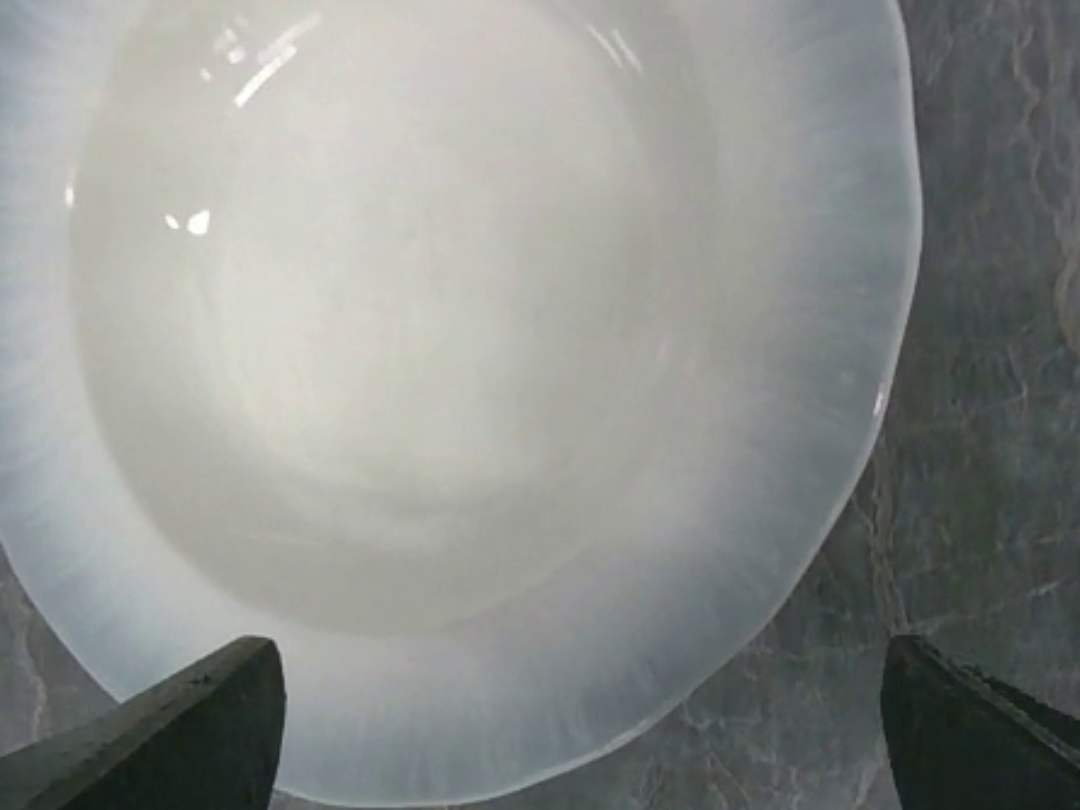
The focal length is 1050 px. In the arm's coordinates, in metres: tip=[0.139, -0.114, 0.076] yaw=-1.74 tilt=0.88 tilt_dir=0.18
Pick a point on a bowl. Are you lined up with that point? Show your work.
Bowl: at (429, 229)
Where the gripper would land if lowered straight down: (649, 627)
Error right in the image ~ -0.059 m
Error up in the image ~ 0.075 m
Image right, in the arm's axes = (cos(yaw), sin(yaw)) = (cos(-1.74), sin(-1.74)) = (-0.168, -0.986)
Image up, in the arm's axes = (-sin(yaw), cos(yaw)) = (0.986, -0.168)
Move = error right * image right + error up * image up = -0.059 * (-0.168, -0.986) + 0.075 * (0.986, -0.168) = (0.084, 0.046) m
New position = tip + move = (0.139, -0.114) + (0.084, 0.046) = (0.223, -0.068) m
Distance to move = sqrt(0.084**2 + 0.046**2) = 0.096 m
Lined up (within 0.02 m)? 0.096 >= 0.02, so no
